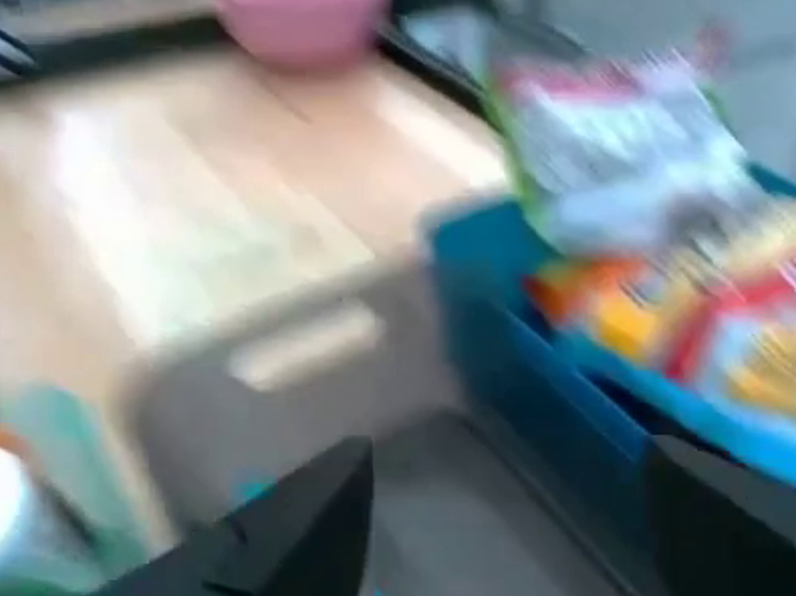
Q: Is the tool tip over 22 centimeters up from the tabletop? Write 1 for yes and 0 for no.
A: 0
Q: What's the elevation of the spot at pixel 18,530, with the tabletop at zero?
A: Its height is 10.7 centimeters.
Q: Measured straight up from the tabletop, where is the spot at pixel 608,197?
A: It's 8.3 centimeters up.
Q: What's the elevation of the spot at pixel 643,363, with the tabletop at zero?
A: Its height is 6.4 centimeters.
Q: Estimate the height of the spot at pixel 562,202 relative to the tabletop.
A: It's 7.8 centimeters up.
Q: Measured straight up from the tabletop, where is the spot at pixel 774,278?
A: It's 9.5 centimeters up.
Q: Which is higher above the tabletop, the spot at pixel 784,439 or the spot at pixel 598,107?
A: The spot at pixel 598,107 is higher.
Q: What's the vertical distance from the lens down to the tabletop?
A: It's 23.7 centimeters up.
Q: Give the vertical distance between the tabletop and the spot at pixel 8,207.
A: Its height is 0.0 centimeters.
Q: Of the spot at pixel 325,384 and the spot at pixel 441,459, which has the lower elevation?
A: It's the spot at pixel 441,459.
